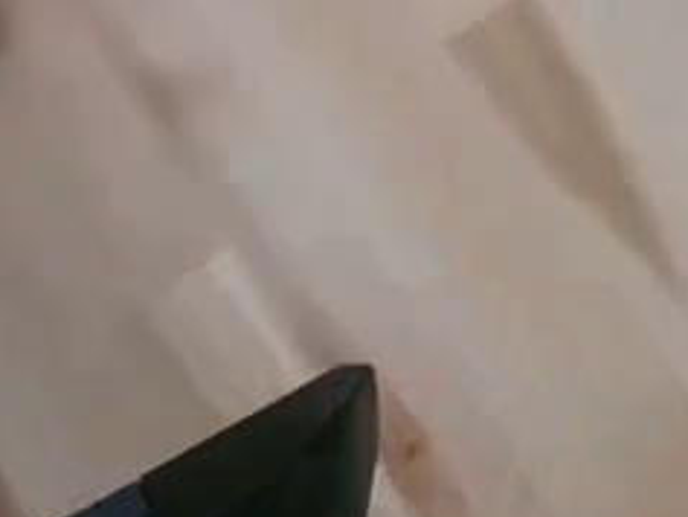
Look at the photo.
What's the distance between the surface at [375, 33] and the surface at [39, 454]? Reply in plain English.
The surface at [375, 33] and the surface at [39, 454] are 16.4 centimeters apart.

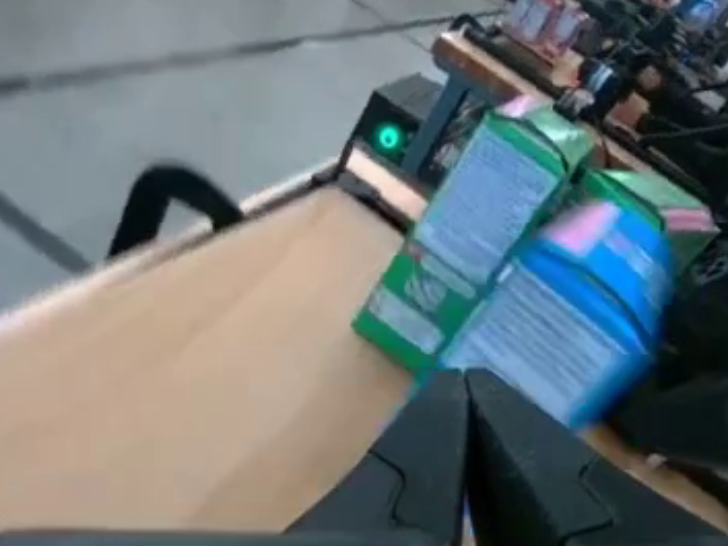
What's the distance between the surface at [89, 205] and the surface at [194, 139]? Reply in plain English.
The surface at [89, 205] and the surface at [194, 139] are 59.3 centimeters apart.

